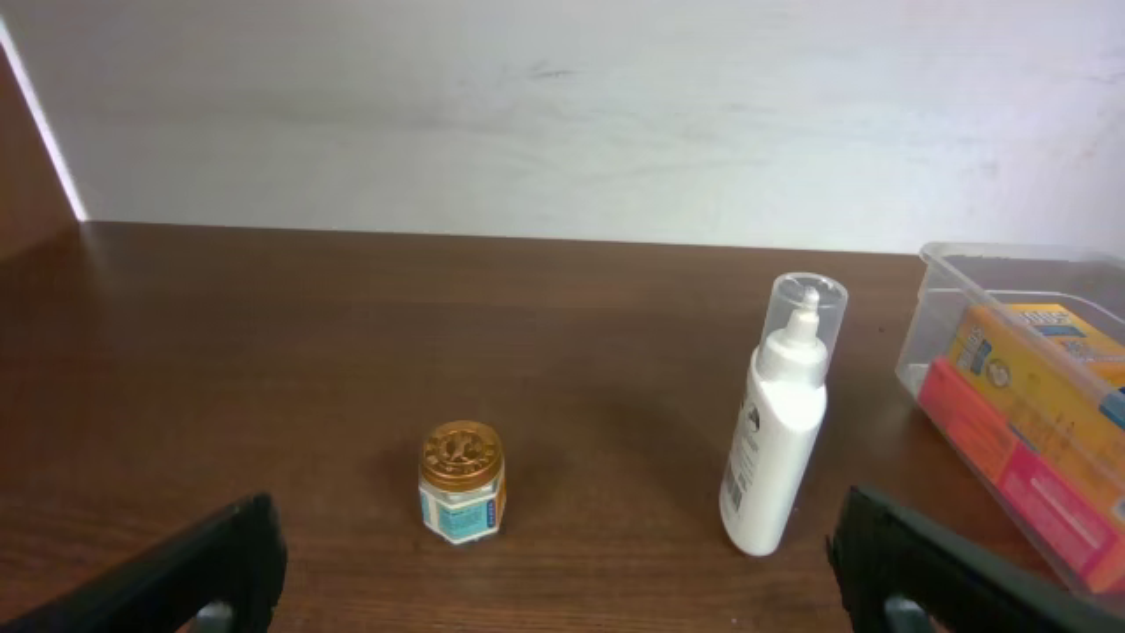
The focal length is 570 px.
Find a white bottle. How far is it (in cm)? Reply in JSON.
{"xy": [783, 405], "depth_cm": 23.8}
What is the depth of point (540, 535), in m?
0.296
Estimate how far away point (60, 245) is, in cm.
59.5
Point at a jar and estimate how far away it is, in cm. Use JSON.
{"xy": [463, 489], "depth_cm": 26.6}
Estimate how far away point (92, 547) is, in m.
0.284
